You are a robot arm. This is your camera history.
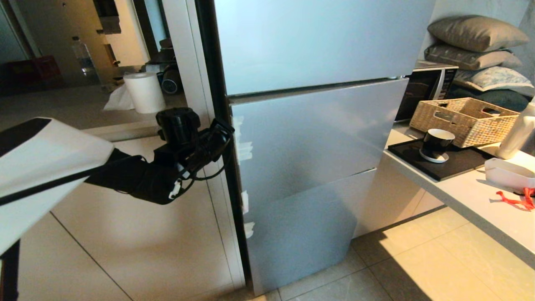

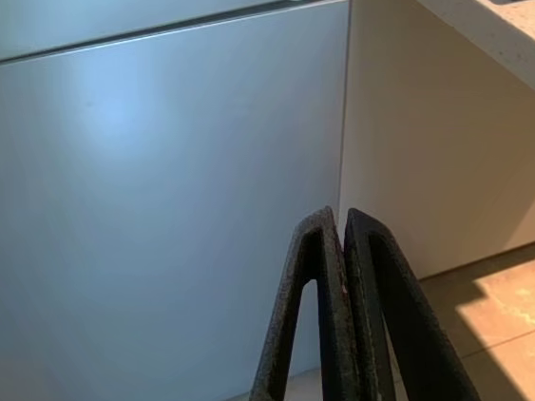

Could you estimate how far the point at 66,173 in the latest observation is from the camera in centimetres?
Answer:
77
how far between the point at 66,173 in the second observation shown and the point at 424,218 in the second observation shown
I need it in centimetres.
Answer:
69
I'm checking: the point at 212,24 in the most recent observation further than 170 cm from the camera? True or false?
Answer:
false
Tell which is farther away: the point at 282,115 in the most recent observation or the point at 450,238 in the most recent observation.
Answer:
point at 450,238 in the most recent observation
